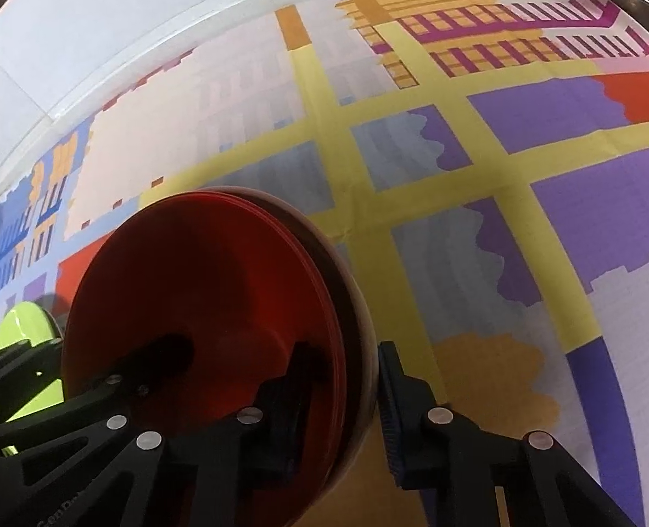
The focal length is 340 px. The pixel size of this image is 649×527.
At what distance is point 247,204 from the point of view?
106 millimetres

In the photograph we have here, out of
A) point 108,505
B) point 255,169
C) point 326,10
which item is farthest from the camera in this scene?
point 326,10

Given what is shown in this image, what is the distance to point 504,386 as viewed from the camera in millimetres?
133

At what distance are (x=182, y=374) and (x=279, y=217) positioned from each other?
0.321 ft

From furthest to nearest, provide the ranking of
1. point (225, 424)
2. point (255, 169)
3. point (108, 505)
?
1. point (255, 169)
2. point (225, 424)
3. point (108, 505)

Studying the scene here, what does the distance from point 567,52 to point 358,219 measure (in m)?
0.26

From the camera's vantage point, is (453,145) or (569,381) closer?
(569,381)

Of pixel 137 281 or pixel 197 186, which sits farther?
pixel 197 186

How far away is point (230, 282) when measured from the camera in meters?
0.14

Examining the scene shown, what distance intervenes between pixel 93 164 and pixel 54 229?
8.7cm

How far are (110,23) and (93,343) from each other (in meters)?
0.39

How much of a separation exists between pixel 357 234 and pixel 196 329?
0.10m

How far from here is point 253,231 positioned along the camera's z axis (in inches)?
4.66

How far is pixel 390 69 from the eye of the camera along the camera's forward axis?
0.23 m

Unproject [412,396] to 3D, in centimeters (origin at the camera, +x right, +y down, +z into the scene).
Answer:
(2.4, 3.7, 8.6)

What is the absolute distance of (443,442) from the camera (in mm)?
68

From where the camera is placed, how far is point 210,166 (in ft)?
0.79

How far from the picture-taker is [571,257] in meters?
0.14

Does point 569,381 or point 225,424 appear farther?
point 569,381

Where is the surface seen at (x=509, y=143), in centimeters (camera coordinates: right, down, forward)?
(11.5, -7.6, 18.1)

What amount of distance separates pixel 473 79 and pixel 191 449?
0.27 metres

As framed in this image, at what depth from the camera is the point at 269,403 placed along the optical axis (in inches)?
3.37

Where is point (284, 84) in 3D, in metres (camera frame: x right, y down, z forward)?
(-0.036, -0.152, 0.259)
